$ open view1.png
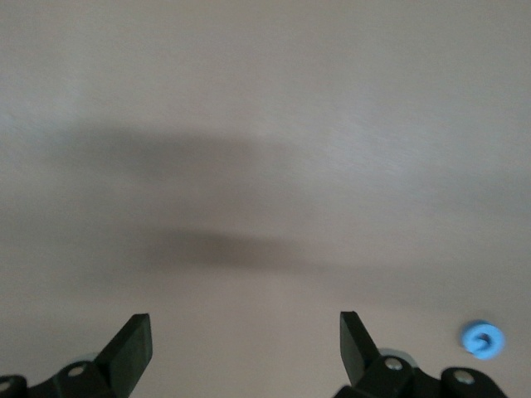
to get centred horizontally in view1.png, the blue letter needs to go left.
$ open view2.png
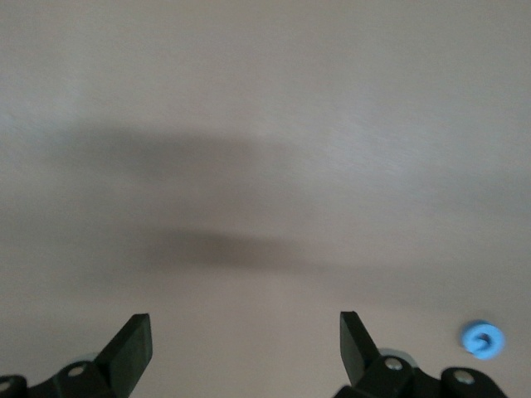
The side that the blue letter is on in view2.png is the right.
